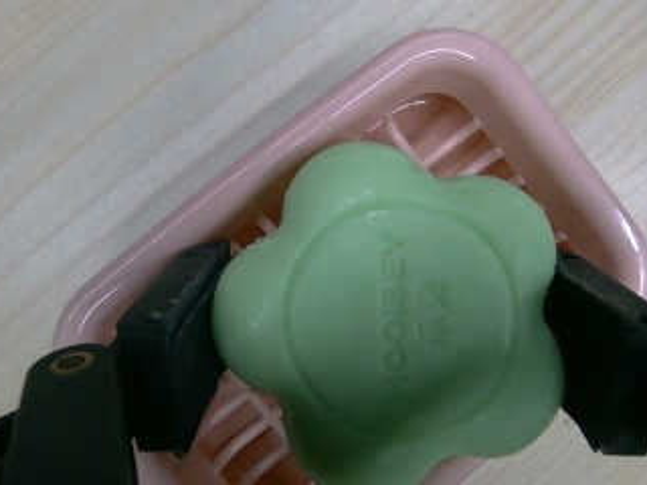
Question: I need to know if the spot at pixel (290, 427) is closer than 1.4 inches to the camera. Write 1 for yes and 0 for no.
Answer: 0

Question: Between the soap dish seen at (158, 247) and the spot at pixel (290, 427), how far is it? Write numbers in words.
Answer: two inches

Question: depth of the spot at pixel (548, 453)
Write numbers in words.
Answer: five inches

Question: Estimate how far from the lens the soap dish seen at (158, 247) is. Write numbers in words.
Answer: four inches

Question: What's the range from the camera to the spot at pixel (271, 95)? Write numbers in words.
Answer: five inches

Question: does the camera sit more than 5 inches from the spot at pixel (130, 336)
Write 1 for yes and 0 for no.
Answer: 0

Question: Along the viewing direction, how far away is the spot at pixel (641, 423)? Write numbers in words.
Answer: three inches

